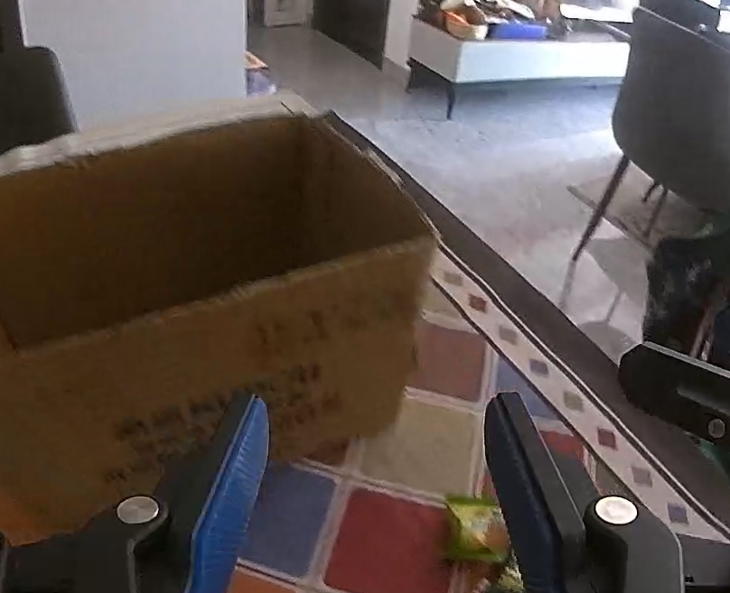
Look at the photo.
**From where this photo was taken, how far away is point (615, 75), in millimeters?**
2785 millimeters, roughly.

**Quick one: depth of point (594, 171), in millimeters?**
Point (594, 171) sits about 2219 millimeters away.

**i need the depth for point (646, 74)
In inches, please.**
It's about 45.6 inches away.

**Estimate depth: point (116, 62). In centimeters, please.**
The camera is 123.1 centimeters from point (116, 62).

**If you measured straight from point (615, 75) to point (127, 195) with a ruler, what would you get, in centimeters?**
Looks like 317.9 centimeters.

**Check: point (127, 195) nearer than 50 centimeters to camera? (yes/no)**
Yes

